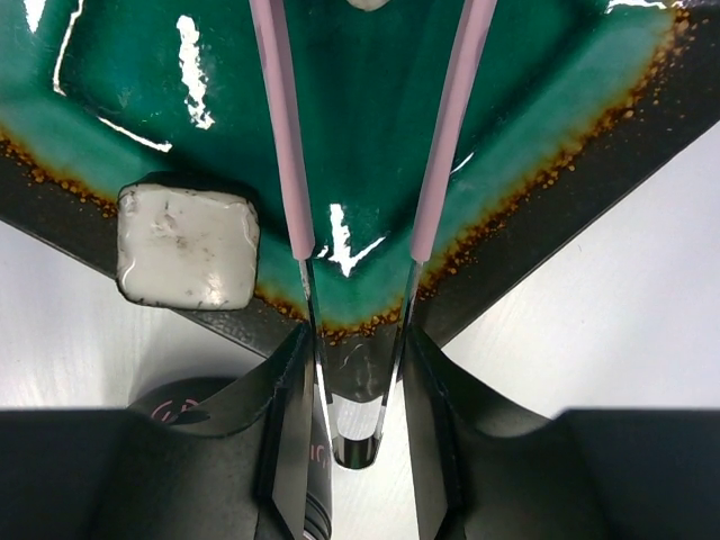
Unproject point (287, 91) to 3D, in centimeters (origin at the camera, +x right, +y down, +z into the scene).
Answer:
(-1.8, -4.4, 10.5)

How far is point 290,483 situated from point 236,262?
0.288 ft

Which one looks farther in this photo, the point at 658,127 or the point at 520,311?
the point at 520,311

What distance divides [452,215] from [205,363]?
139 mm

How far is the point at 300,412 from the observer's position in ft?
0.250

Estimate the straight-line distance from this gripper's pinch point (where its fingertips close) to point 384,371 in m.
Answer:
0.048

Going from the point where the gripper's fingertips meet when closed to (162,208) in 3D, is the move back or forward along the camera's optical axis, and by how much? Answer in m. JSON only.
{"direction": "back", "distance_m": 0.019}

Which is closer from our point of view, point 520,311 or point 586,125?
point 586,125

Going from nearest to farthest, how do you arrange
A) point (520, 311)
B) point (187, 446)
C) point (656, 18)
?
point (187, 446) → point (656, 18) → point (520, 311)

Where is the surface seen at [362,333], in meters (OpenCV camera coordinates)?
(-0.001, 0.025, 0.185)

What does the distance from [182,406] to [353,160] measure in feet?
0.439

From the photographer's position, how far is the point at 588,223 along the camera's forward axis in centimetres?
14.6

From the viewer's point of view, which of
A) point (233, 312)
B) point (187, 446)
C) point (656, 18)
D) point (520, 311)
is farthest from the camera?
point (520, 311)

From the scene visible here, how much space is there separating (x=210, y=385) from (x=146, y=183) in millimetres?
114

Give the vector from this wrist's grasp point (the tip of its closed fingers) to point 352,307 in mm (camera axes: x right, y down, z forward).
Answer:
(-3, -6, 31)

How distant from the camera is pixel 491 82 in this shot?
0.138 metres

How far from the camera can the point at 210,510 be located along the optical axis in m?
0.043

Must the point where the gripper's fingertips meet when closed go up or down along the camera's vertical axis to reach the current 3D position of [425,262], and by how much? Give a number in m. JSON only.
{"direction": "up", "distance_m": 0.024}

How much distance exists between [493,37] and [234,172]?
3.67 inches

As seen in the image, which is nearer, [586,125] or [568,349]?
[586,125]

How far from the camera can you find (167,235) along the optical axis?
133 mm

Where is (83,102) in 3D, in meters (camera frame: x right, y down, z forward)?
(-0.088, -0.054, 0.137)

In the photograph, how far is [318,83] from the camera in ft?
0.449

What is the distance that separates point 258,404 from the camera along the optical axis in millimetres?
80

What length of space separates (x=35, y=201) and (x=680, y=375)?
0.301 m

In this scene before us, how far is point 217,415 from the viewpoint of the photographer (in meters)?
0.073

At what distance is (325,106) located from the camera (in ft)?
0.461
